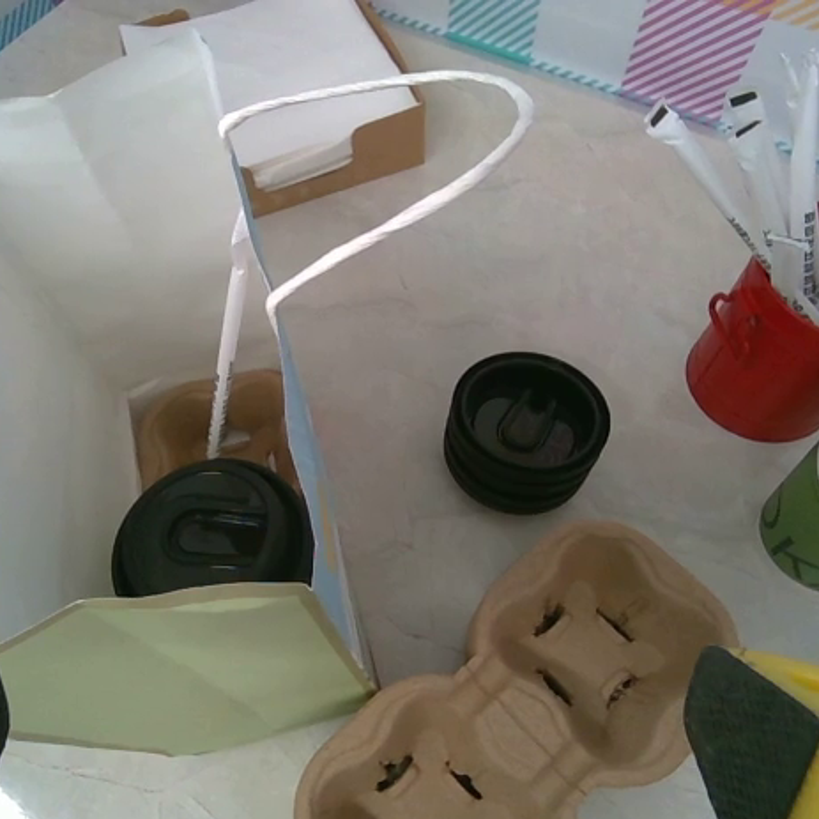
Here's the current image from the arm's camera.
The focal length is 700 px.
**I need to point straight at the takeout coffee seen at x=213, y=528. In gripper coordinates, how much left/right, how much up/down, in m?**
left: 0.054m, then down: 0.100m

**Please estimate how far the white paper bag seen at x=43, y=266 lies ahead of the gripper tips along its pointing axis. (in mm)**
about 248mm

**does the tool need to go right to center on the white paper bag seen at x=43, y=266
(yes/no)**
no

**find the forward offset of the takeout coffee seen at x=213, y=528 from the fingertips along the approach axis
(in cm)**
about 18.2cm

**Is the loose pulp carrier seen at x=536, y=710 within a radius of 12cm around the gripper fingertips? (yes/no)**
no

